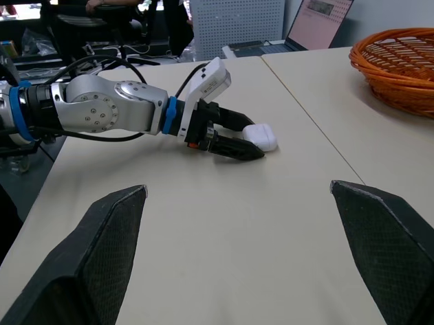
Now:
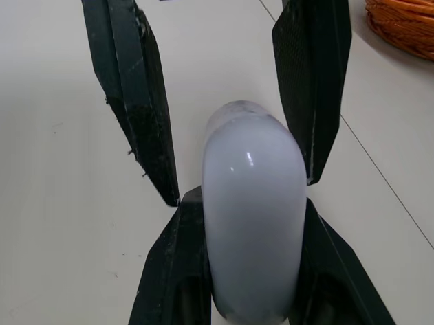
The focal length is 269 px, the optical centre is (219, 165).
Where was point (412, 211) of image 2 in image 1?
hidden
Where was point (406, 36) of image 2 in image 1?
[399, 100]
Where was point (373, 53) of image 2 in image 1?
[376, 114]
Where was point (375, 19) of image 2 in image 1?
[374, 89]
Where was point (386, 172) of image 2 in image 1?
hidden
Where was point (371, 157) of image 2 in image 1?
hidden
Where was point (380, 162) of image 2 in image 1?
hidden
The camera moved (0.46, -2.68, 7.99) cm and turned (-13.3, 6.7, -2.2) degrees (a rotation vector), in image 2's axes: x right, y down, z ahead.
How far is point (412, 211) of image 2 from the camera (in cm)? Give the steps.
Match in image 1: hidden, so can't triangulate
Estimated depth ≈ 22.2 cm
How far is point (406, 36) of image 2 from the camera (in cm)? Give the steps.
Match in image 1: (399, 100)
Lens distortion: small
Without the rotation = (399, 100) rotated by (13.3, -6.7, 2.2) degrees = (372, 43)
Parallax in x = 372 - 406 = -34 px
Pixels from centre = 372 - 219 = 153 px
Depth = (focal length * move right - pixels from centre * move ahead) / parallax = (269 * 0.46 - 153 * 7.99) / (-34) = (123.74 - 1222.47) / (-34) = -1098.73 / (-34) = 32.3 cm
